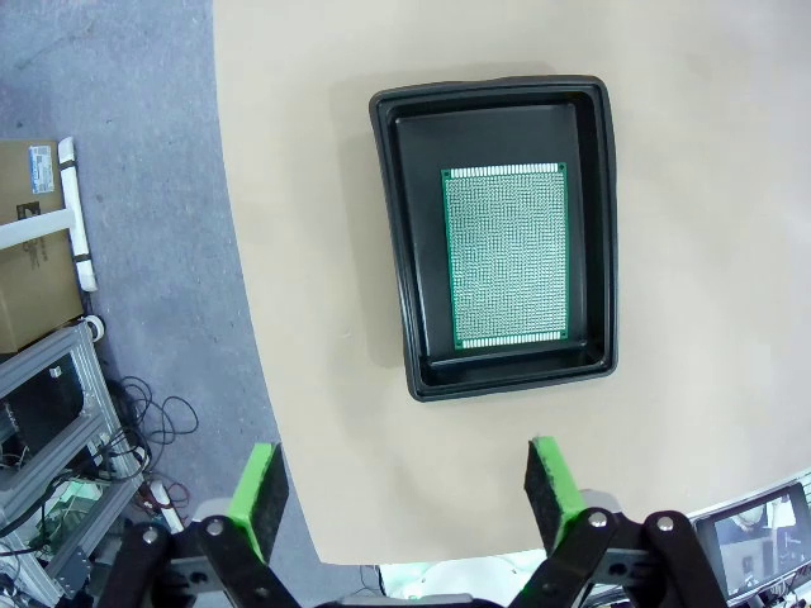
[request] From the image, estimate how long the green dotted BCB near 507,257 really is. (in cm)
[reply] 12.0 cm
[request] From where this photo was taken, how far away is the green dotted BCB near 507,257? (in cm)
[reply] 28.9 cm
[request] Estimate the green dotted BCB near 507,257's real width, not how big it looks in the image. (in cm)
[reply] 7.8 cm
